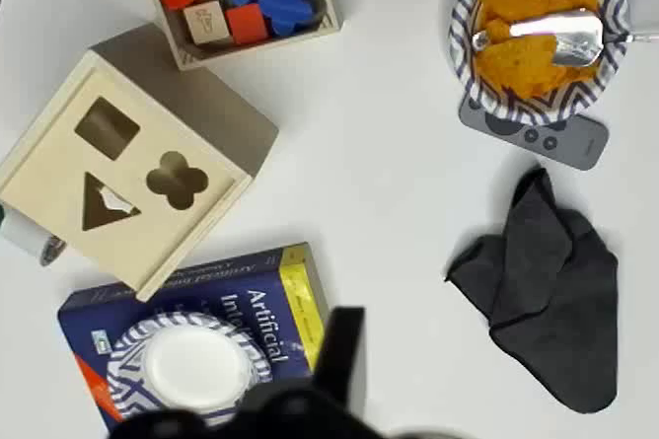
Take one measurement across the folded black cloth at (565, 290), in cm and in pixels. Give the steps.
Actual size ≈ 14.6 cm
Opposite edges: (499, 347), (612, 251)
Size in the image = √((612 − 499)² + (347 − 251)²) = 148 px
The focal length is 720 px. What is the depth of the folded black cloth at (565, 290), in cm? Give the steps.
Depth = focal length × actual size / size in the image = 720 × 14.6 / 148 = 71.0 cm
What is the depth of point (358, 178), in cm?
68.2
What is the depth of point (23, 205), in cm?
53.9
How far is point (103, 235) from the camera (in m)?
0.555
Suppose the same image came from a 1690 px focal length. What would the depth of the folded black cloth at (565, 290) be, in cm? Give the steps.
Depth = focal length × actual size / size in the image = 1690 × 14.6 / 148 = 166.7 cm
